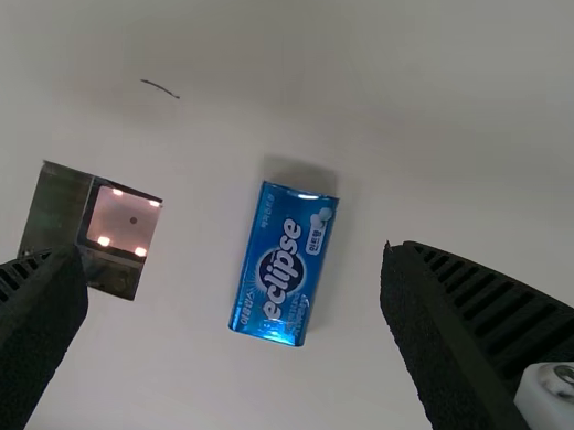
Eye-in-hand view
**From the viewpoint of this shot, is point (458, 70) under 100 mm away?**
No.

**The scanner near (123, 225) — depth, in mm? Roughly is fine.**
230

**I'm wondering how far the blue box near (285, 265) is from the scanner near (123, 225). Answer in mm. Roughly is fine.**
92

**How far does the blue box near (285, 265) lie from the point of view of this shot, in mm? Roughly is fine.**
208

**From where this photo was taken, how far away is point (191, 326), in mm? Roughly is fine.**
232

